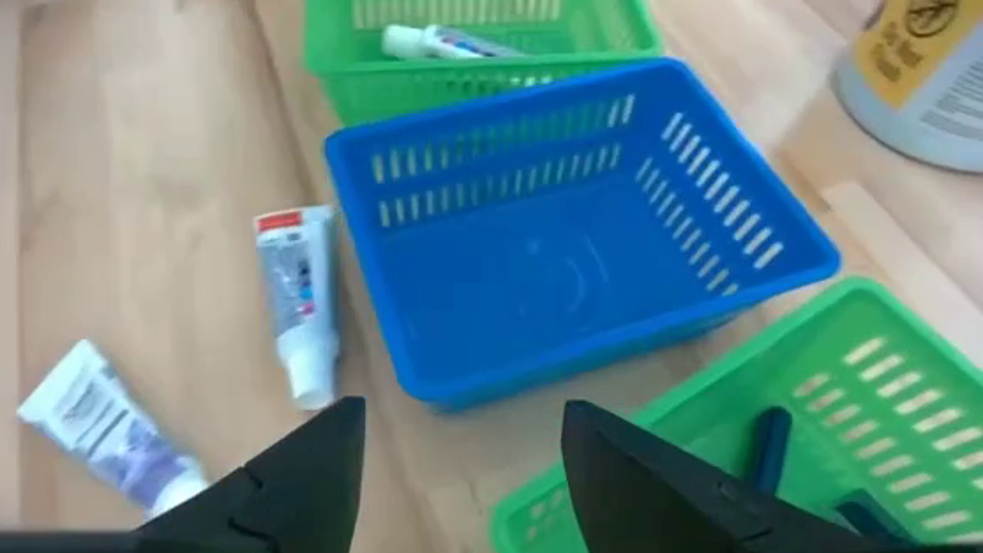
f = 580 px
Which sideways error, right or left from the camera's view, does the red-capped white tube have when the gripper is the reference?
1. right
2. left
2
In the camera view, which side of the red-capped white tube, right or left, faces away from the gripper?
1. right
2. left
2
